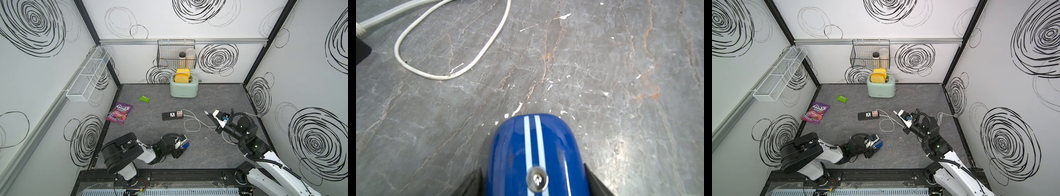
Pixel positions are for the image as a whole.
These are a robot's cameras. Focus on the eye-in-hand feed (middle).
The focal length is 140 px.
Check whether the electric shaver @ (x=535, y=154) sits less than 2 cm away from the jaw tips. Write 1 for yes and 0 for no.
0
